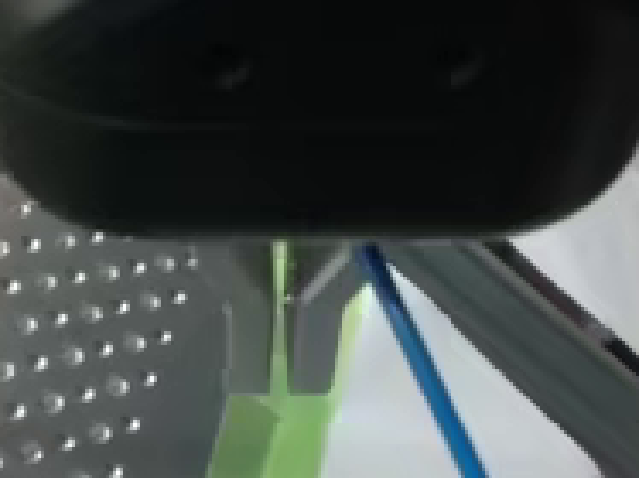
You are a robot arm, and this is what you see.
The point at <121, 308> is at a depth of 37.2 centimetres.
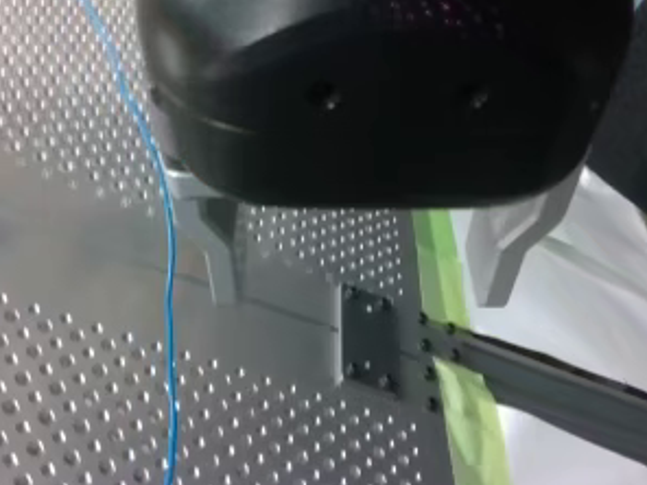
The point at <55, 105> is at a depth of 55.9 centimetres.
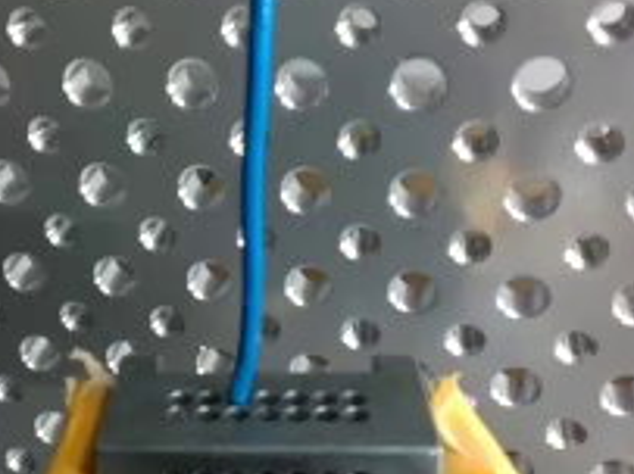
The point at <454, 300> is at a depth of 17.9 centimetres.
